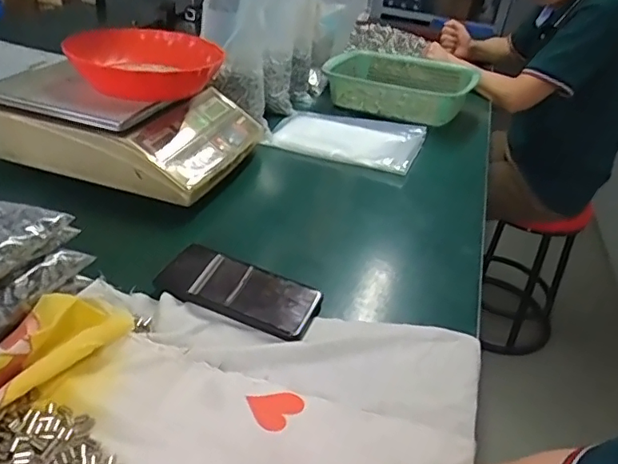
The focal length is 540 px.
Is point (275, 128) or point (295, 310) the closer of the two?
point (295, 310)

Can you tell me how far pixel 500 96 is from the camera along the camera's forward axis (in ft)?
4.061

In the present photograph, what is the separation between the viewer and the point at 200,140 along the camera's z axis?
2.441 feet

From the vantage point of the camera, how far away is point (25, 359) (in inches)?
16.98

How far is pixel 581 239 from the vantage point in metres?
1.565

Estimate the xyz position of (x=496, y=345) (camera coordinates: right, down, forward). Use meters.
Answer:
(0.570, 0.345, 1.645)

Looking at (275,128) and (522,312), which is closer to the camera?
(275,128)

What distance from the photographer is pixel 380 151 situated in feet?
2.962

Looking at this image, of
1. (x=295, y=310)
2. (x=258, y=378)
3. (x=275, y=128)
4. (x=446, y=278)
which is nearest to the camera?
(x=258, y=378)

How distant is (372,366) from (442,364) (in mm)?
70

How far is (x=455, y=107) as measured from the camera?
1009 millimetres

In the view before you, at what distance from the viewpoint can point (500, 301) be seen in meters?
1.653

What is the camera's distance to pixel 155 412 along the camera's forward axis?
42.6cm

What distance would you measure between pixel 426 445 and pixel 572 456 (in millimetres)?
124

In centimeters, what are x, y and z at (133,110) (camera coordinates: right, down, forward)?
(-22.3, -15.5, 69.2)

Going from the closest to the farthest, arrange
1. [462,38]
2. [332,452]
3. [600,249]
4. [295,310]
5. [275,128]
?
[332,452] → [295,310] → [275,128] → [462,38] → [600,249]

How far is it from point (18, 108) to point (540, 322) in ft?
5.031

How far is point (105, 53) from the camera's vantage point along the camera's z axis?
82.3 cm

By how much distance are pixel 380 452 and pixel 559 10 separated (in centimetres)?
111.4

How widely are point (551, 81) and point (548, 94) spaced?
39mm

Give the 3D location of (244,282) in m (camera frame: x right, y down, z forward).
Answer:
(-0.067, 0.052, 0.561)

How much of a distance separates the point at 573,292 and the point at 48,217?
160.6 cm

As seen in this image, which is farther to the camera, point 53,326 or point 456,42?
point 456,42
